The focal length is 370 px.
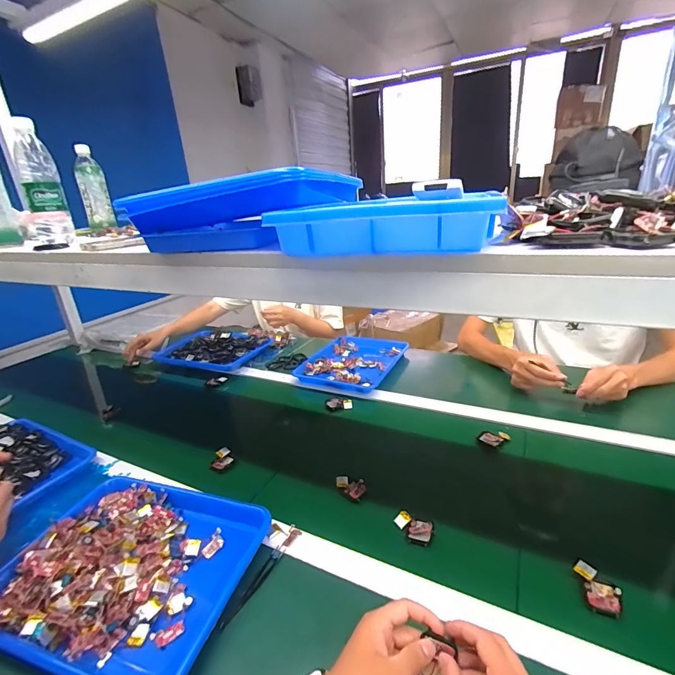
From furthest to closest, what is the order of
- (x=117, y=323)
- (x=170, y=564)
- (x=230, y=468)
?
(x=117, y=323) → (x=230, y=468) → (x=170, y=564)

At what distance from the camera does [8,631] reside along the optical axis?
0.428 meters

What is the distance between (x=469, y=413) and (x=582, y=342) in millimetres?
422

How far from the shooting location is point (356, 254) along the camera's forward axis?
0.353 m

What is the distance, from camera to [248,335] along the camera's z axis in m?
1.275

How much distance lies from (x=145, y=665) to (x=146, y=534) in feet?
0.547

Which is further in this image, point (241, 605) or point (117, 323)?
point (117, 323)

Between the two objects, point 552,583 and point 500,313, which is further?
point 552,583

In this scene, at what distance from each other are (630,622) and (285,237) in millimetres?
567

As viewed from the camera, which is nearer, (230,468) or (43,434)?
(230,468)

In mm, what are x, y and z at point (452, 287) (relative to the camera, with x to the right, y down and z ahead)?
(103, -45, 328)

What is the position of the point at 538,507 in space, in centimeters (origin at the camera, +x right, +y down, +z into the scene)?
(56.2, 47.6, 103.1)

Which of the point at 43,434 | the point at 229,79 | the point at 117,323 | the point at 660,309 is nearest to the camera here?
the point at 660,309

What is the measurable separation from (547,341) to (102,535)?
3.511ft

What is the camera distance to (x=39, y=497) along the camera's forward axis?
25.35 inches

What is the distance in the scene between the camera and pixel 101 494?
2.040ft

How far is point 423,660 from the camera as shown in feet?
1.155

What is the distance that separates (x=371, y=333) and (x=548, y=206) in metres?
2.286

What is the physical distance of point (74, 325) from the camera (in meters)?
1.421

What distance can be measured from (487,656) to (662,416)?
71.1cm

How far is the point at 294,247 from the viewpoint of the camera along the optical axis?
0.363 meters

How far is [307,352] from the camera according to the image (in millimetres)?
1205

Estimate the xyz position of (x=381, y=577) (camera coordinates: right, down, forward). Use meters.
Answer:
(0.057, 0.313, 0.480)
